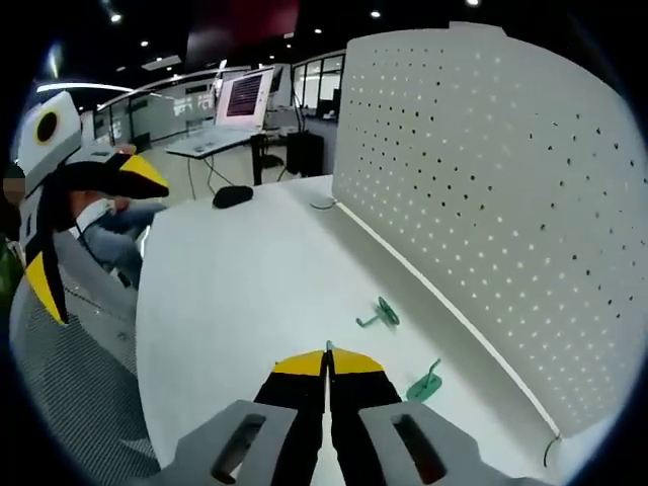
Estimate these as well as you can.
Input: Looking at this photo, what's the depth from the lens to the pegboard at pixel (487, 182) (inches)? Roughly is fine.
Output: 7 inches
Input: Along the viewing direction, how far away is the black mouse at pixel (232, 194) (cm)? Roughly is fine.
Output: 44 centimeters
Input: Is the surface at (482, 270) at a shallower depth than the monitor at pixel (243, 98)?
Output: yep
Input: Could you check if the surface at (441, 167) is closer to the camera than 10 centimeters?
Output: nope
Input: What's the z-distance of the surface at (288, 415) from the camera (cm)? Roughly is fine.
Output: 5 centimeters
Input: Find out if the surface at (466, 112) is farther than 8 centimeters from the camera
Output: yep
